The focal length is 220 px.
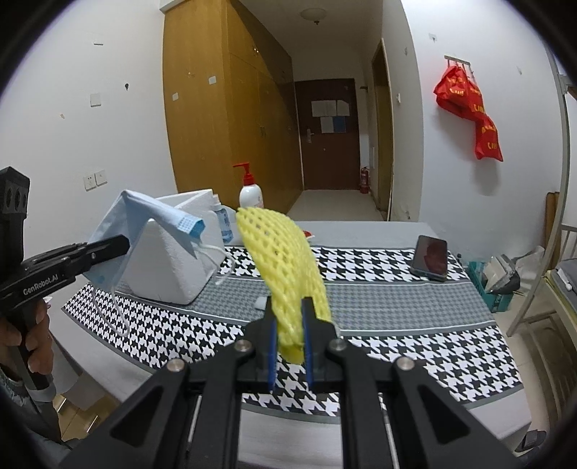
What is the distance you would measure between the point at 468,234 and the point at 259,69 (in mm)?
2391

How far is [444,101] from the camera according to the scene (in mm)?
811

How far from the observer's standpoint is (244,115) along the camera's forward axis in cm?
157.0

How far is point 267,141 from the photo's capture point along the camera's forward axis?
6.936ft

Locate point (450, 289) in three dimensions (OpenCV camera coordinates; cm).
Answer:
(28.8, 7.9, 31.2)

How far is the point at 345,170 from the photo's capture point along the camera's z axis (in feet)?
12.16

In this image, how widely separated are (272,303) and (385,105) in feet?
9.56

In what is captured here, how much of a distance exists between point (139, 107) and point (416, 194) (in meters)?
2.06

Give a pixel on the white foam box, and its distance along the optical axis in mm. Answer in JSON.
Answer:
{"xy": [173, 267], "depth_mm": 315}

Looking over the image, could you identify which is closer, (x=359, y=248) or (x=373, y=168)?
(x=359, y=248)

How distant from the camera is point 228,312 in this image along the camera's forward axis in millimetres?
336

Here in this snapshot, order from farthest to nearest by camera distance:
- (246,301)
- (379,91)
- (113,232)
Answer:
(379,91), (246,301), (113,232)

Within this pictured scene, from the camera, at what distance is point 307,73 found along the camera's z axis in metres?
3.00

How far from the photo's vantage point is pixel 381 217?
259.3 centimetres

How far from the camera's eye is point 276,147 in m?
2.42

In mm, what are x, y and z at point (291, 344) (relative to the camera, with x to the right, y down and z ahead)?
(1, 45, 94)

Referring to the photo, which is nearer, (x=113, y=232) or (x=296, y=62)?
(x=113, y=232)

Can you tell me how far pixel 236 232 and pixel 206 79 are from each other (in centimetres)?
138.5
